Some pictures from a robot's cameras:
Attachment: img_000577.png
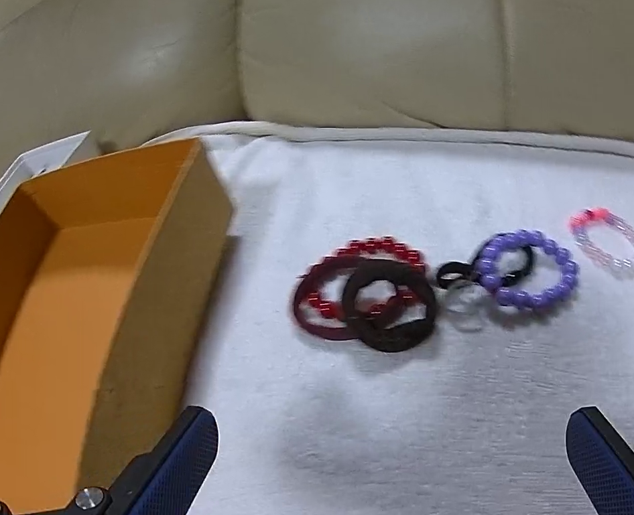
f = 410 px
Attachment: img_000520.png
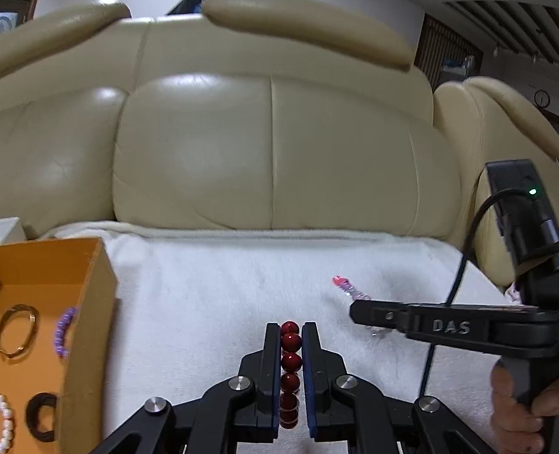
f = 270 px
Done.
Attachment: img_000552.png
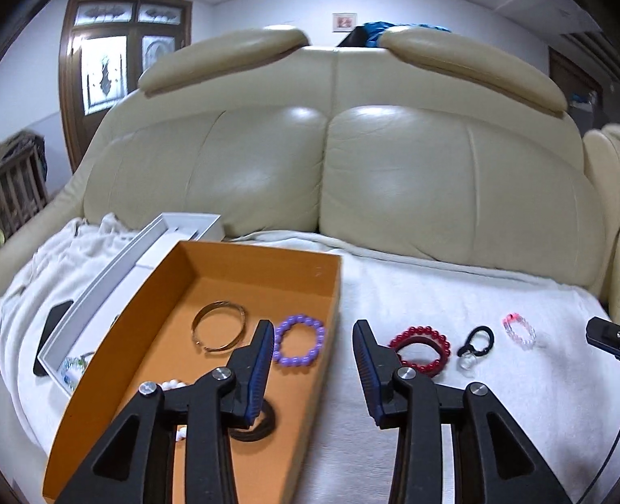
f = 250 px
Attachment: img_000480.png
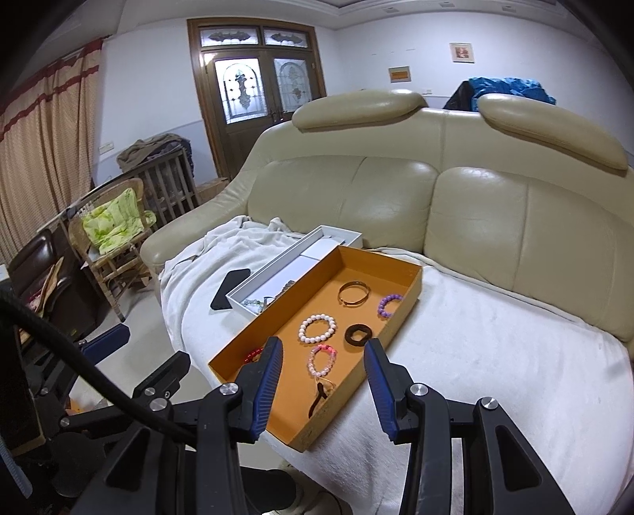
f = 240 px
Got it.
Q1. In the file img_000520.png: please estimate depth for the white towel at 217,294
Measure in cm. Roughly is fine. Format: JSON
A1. {"estimate_cm": 27}

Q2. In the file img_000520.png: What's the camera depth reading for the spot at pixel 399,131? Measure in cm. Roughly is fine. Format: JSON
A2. {"estimate_cm": 46}

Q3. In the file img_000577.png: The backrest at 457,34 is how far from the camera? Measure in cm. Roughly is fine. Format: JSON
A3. {"estimate_cm": 28}

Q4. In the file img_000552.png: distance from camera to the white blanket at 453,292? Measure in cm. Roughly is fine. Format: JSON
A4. {"estimate_cm": 29}

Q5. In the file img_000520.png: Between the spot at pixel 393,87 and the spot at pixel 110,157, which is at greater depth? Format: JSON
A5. {"estimate": "spot at pixel 393,87"}

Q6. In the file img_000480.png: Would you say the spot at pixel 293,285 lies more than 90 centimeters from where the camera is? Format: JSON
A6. {"estimate": false}

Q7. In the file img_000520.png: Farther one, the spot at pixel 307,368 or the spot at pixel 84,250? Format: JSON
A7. {"estimate": "spot at pixel 84,250"}

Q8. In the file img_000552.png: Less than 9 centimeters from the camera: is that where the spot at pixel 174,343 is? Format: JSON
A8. {"estimate": false}

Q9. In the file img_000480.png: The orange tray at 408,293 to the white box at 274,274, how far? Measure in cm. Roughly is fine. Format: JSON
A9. {"estimate_cm": 34}

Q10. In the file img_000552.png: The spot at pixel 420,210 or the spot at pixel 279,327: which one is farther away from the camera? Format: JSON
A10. {"estimate": "spot at pixel 420,210"}

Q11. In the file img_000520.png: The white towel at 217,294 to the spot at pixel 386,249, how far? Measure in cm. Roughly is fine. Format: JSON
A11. {"estimate_cm": 27}

